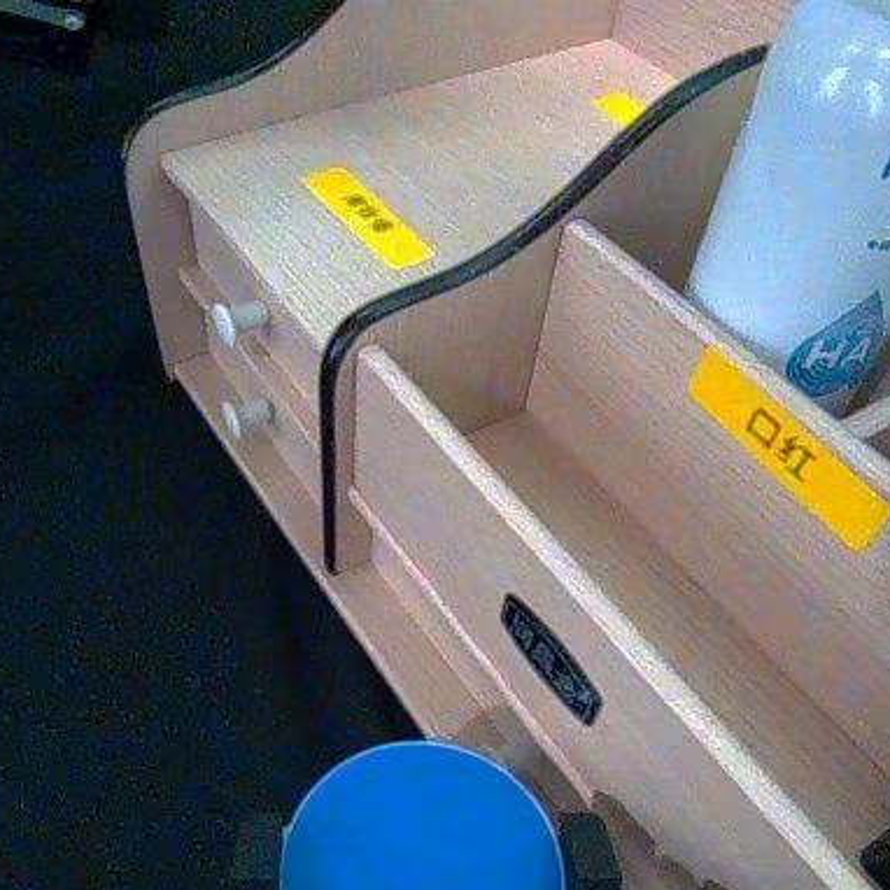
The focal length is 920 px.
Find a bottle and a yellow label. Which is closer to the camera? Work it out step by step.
Bottle: at (888, 106), depth ~ 14.9 cm
Yellow label: at (790, 453), depth ~ 18.0 cm
Depths: 14.9 < 18.0
Closer: bottle
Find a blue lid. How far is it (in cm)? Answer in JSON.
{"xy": [422, 886], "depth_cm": 15.3}
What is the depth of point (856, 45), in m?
0.149
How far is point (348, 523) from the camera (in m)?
0.253
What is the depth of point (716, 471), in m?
0.200
